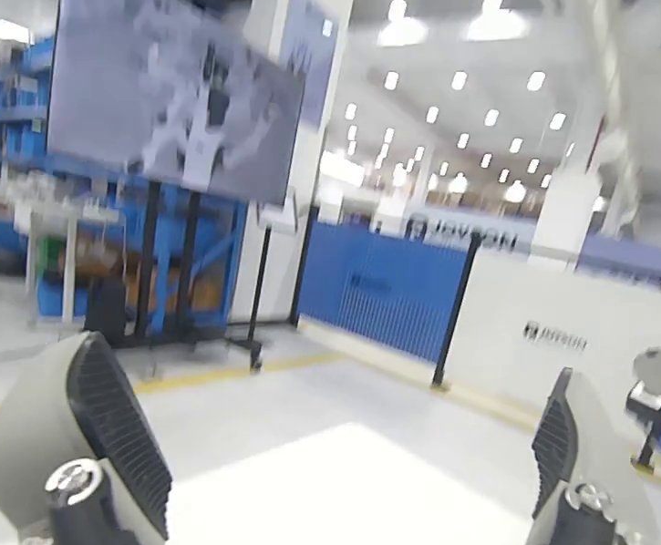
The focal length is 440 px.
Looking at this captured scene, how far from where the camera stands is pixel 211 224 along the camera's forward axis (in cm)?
291.0

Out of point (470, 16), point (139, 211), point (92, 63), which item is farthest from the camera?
point (470, 16)

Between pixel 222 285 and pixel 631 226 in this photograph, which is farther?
pixel 631 226

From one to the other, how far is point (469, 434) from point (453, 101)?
10009mm

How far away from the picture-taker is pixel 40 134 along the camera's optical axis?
3.784 metres

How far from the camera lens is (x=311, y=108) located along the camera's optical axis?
11.676 feet

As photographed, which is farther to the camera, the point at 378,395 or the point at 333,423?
the point at 378,395

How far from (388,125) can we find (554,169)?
4017 mm

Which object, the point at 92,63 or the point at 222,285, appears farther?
the point at 222,285

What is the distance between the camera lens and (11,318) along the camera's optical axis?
2.600 meters

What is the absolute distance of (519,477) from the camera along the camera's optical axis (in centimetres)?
200.8

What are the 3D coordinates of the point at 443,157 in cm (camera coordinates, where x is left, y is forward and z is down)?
(-276.2, 1110.7, -277.9)

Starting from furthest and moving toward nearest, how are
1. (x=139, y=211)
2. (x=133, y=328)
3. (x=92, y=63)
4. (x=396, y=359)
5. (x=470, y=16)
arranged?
(x=470, y=16) → (x=396, y=359) → (x=139, y=211) → (x=133, y=328) → (x=92, y=63)

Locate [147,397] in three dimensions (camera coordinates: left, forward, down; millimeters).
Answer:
(843, 1957, 568)

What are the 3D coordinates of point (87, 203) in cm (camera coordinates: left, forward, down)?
(152.1, 286.0, -42.5)

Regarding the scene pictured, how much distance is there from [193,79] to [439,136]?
31.514 feet

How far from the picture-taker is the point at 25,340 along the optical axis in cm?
234.0

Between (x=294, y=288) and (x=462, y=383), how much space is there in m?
1.626

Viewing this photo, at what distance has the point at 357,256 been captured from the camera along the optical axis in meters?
3.520

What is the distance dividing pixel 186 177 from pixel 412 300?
1.768 m

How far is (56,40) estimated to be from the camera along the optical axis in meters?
1.793

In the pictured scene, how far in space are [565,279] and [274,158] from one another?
6.358 ft

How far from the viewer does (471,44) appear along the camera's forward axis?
9457 millimetres
